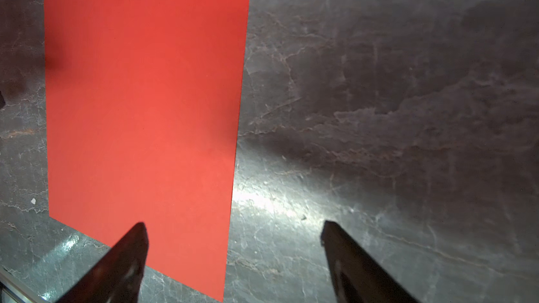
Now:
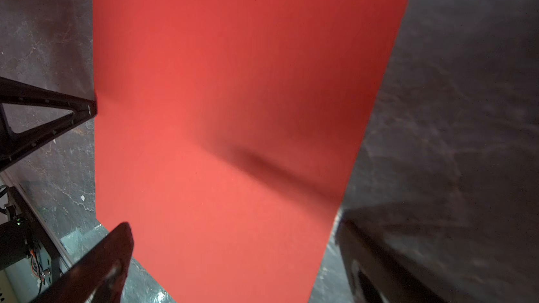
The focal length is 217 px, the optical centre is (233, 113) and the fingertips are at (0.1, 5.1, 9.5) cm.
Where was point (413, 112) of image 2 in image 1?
[264, 41]
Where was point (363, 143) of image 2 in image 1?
[244, 67]
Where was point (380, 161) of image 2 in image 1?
[254, 75]
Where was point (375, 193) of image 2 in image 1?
[256, 97]
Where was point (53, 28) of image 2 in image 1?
[1, 39]
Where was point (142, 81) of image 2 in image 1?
[93, 66]
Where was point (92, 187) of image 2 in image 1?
[45, 184]
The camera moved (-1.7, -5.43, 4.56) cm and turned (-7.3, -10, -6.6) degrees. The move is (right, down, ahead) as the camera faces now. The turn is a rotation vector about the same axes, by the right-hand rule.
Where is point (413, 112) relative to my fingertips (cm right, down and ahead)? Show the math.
Match in image 1: (264, 41)
Lens distortion: small, but non-square pixels can throw off triangulation
Depth: about 7.7 cm
Right of the camera = (x - centre x) * depth / focal length = (413 - 233) * 7.7 / 217 = 6.4 cm
Down from the camera = (y - centre y) * depth / focal length = (112 - 113) * 7.7 / 217 = 0.0 cm
From the fingertips = (right, down, depth) - fingertips = (6.4, 0.0, 7.7) - (0.1, 5.1, 9.5) = (6.3, -5.1, -1.8) cm
If I closed now, would that point be between the fingertips? no
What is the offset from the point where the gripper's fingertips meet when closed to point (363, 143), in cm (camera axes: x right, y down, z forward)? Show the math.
Match in image 1: (244, 67)
Lens distortion: small
With the camera's turn undone = (244, 67) rotated by (7.3, 10, 6.6) degrees = (291, 39)
Parallax in y = 39 - 143 = -104 px
Pixels from centre = 39 - 113 = -74 px
Depth = (focal length * move down - pixels from centre * move ahead) / parallax = (217 * (-5.43) - (-74) * 4.56) / (-104) = (-1178.31 - (-337.44)) / (-104) = -840.87 / (-104) = 8.1 cm
Right of the camera = (x - centre x) * depth / focal length = (363 - 233) * 8.1 / 217 = 4.9 cm
Down from the camera = (y - centre y) * depth / focal length = (143 - 113) * 8.1 / 217 = 1.1 cm
From the fingertips = (right, down, depth) - fingertips = (4.9, 1.1, 8.1) - (0.1, 5.1, 9.5) = (4.8, -4.0, -1.4) cm
If I closed now, would that point be between the fingertips? no
